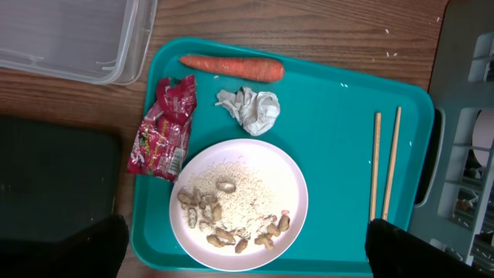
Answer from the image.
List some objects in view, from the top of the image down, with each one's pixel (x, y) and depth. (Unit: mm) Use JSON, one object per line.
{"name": "clear plastic container", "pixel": [94, 42], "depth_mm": 295}
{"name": "orange carrot", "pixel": [260, 69], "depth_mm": 306}
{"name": "crumpled white paper", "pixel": [257, 113], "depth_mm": 305}
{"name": "wooden chopstick", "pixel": [377, 121], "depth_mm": 373}
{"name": "teal tray", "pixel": [325, 123], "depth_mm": 360}
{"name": "red snack wrapper", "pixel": [160, 149], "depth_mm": 301}
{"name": "white plate", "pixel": [277, 168], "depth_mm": 347}
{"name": "wooden chopstick", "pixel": [390, 172], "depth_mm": 388}
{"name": "gray plastic dish rack", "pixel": [455, 208], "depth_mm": 337}

